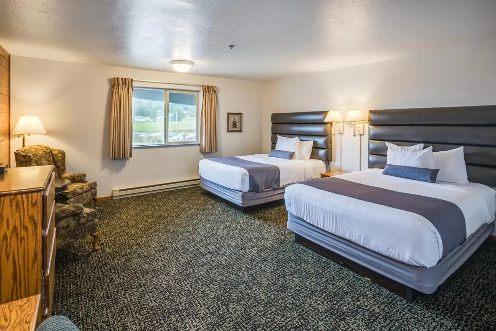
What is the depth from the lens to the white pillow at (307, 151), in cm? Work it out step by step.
Edge pixels: (306, 140), (306, 160)
True size across the view ≈ 38.9 cm
Size in pixels = 160 - 140 = 20 px
Focal length ≈ 270 px
Distance = focal length × true size / size in pixels = 270 × 38.9 / 20 = 525.1 cm
